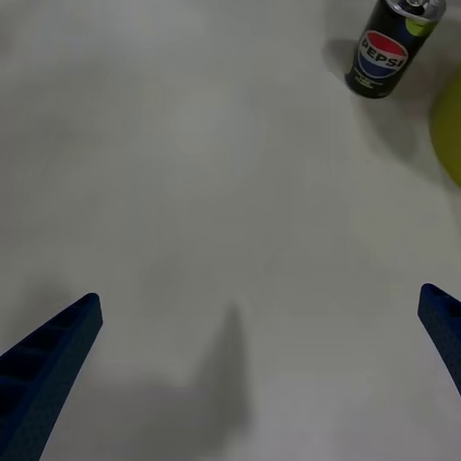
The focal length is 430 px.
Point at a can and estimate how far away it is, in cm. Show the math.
Position in the image: (397, 38)
Endpoints: (366, 25), (419, 49)
Apparent size = sqrt((419 - 366)^2 + (49 - 25)^2) = 58 px
Real size ≈ 4.9 cm
Distance from the camera = focal length * real size / apparent size = 430 * 4.9 / 58 = 36.3 cm
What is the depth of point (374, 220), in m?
0.362
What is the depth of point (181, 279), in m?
0.306
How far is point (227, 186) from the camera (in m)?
0.350
